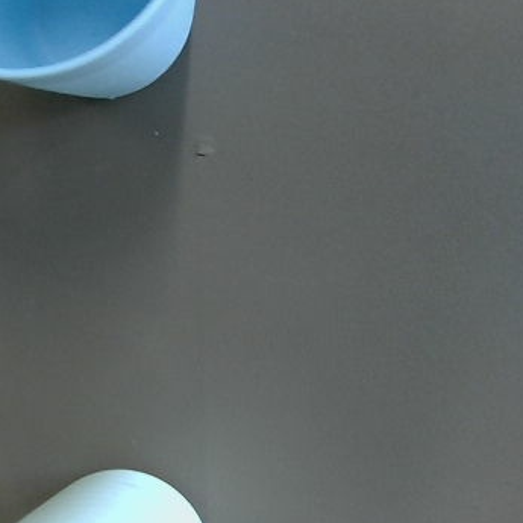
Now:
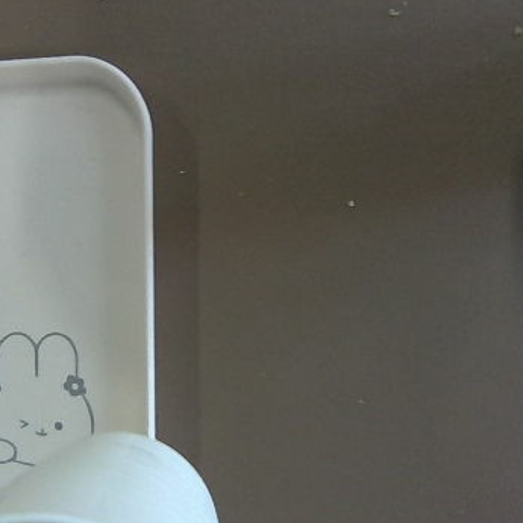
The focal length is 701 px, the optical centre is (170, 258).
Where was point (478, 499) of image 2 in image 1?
out of view
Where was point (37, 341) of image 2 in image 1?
out of view
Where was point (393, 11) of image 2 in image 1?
out of view
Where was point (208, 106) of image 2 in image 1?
out of view
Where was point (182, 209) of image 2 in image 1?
out of view
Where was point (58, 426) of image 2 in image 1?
out of view
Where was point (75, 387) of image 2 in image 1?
out of view
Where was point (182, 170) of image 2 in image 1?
out of view
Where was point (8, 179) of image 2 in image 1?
out of view
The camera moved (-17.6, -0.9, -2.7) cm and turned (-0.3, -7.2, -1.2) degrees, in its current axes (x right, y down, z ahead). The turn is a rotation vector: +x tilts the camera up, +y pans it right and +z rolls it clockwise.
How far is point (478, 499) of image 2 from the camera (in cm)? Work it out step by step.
Same point in image 1: out of view, so can't triangulate
Depth ~ 27.8 cm
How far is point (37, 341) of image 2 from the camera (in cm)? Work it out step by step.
Same point in image 1: out of view, so can't triangulate
Depth ~ 32.2 cm
